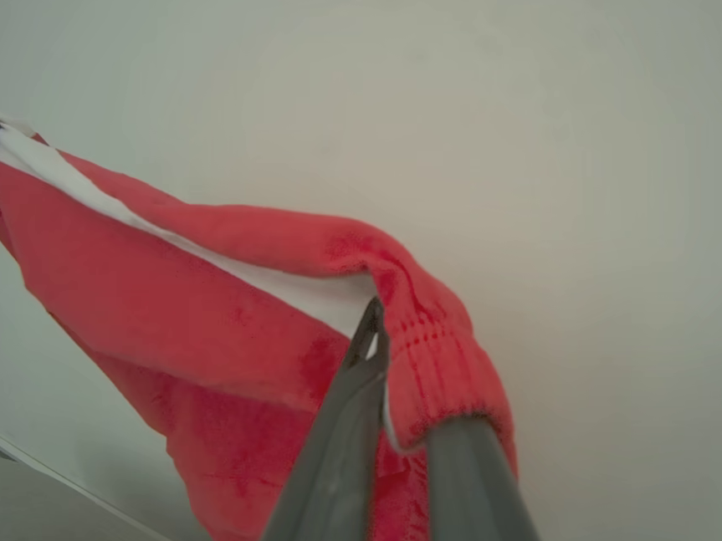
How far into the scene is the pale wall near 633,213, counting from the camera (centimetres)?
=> 20.1 centimetres.
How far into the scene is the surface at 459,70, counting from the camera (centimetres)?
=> 23.5 centimetres.
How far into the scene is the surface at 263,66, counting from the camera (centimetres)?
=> 31.3 centimetres.
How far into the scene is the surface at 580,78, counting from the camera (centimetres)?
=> 20.1 centimetres.
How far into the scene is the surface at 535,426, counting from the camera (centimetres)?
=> 26.0 centimetres.
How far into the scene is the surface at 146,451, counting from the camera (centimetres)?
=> 59.7 centimetres.
